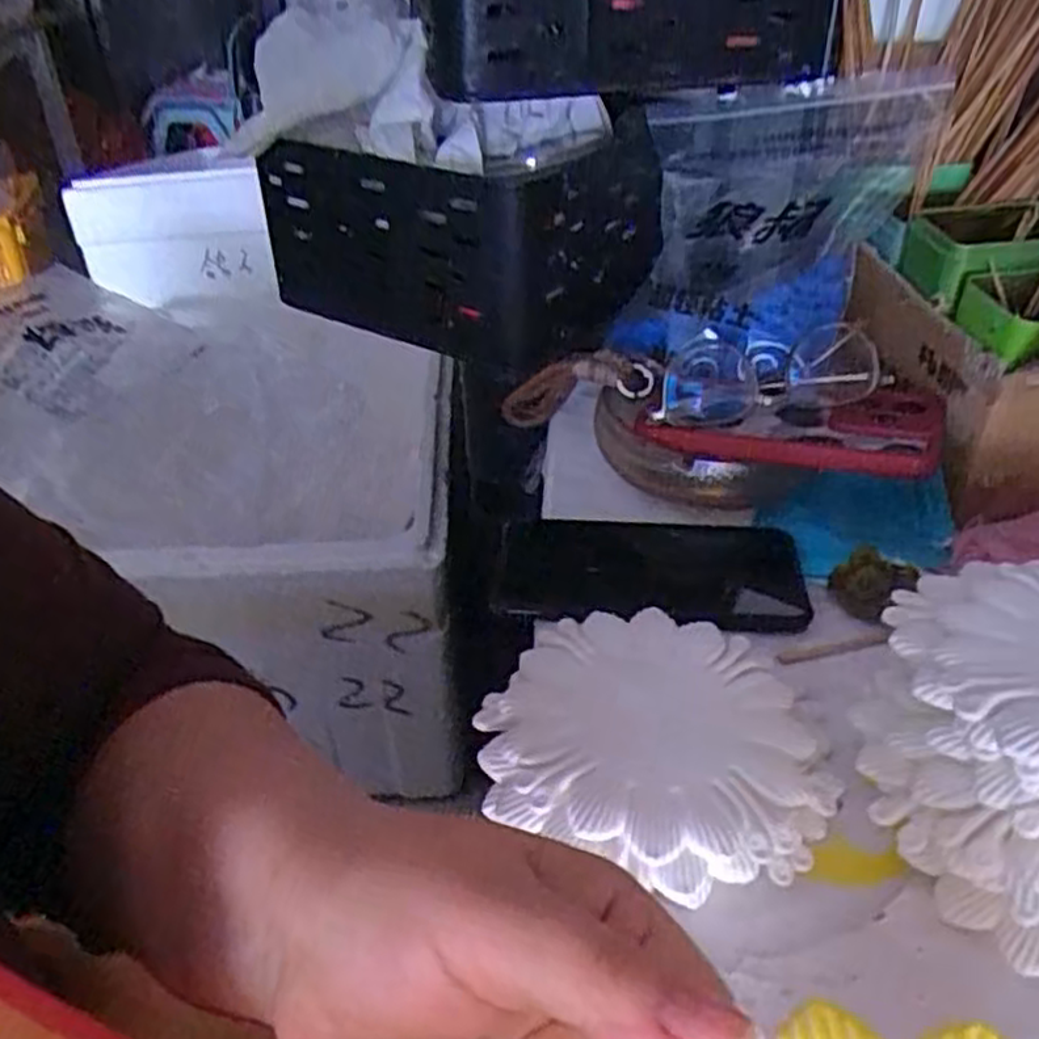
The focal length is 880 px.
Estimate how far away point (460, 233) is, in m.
0.624
